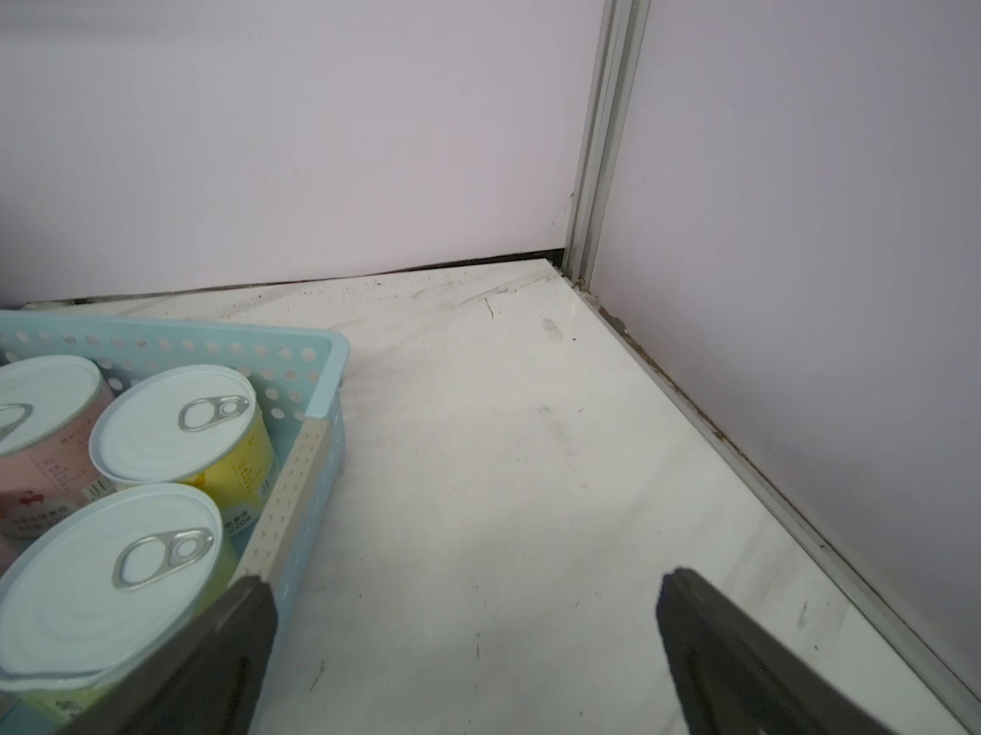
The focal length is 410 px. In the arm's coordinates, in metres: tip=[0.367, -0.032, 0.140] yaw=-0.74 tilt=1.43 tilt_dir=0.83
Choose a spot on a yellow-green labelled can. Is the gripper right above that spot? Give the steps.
Yellow-green labelled can: pixel (123, 572)
Spot straight below the gripper: below the picture
Gap right in the picture ≈ -0.133 m
Gap up in the picture ≈ 0.039 m
Picture right, in the arm's axes = (cos(yaw), sin(yaw)) = (cos(-0.74), sin(-0.74)) = (0.738, -0.674)
Picture up, in the arm's axes = (-sin(yaw), cos(yaw)) = (0.674, 0.738)
Move = gap right × picture right + gap up × picture up = -0.133 × (0.738, -0.674) + 0.039 × (0.674, 0.738) = (-0.072, 0.118) m
New position = tip + move = (0.367, -0.032) + (-0.072, 0.118) = (0.295, 0.086) m
Length of the move = √((-0.072)² + 0.118²) = 0.138 m
Lined up (within 0.02 m)? 0.138 ≥ 0.02, so no
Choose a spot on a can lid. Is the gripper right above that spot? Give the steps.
Can lid: pixel (176, 422)
Spot straight below the gripper: below the picture
Gap right in the picture ≈ -0.151 m
Gap up in the picture ≈ 0.112 m
Picture right, in the arm's axes = (cos(yaw), sin(yaw)) = (cos(-0.74), sin(-0.74)) = (0.738, -0.674)
Picture up, in the arm's axes = (-sin(yaw), cos(yaw)) = (0.674, 0.738)
Move = gap right × picture right + gap up × picture up = -0.151 × (0.738, -0.674) + 0.112 × (0.674, 0.738) = (-0.036, 0.184) m
New position = tip + move = (0.367, -0.032) + (-0.036, 0.184) = (0.331, 0.152) m
Length of the move = √((-0.036)² + 0.184²) = 0.187 m
Lined up (within 0.02 m)? 0.187 ≥ 0.02, so no
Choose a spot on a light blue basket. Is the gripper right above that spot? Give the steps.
Light blue basket: pixel (291, 361)
Spot straight below the gripper: below the picture
Gap right in the picture ≈ -0.105 m
Gap up in the picture ≈ 0.157 m
Picture right, in the arm's axes = (cos(yaw), sin(yaw)) = (cos(-0.74), sin(-0.74)) = (0.738, -0.674)
Picture up, in the arm's axes = (-sin(yaw), cos(yaw)) = (0.674, 0.738)
Move = gap right × picture right + gap up × picture up = -0.105 × (0.738, -0.674) + 0.157 × (0.674, 0.738) = (0.028, 0.187) m
New position = tip + move = (0.367, -0.032) + (0.028, 0.187) = (0.395, 0.155) m
Length of the move = √(0.028² + 0.187²) = 0.189 m
Lined up (within 0.02 m)? 0.189 ≥ 0.02, so no
